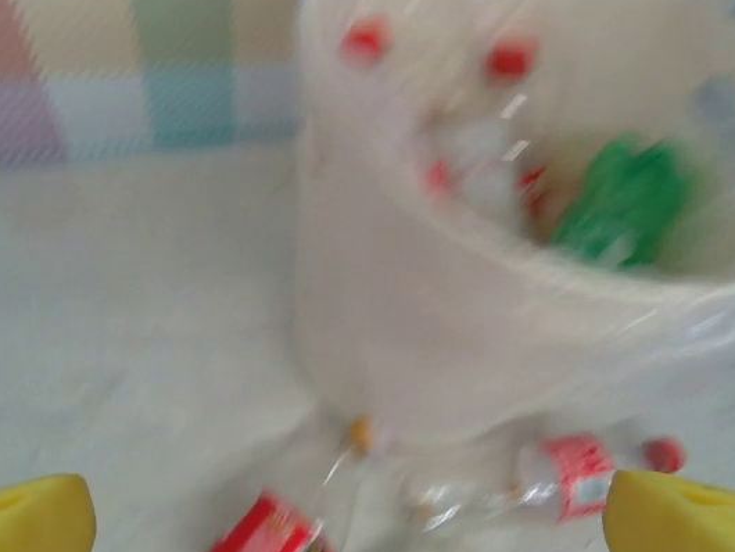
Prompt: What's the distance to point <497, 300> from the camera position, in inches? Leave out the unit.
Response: 8.5

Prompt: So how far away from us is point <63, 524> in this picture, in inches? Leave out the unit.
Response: 3.2

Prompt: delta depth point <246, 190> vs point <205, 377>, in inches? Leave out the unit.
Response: 4.5

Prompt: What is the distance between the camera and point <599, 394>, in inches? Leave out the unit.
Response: 20.4

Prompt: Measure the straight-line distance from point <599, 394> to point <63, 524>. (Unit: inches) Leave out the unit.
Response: 20.4

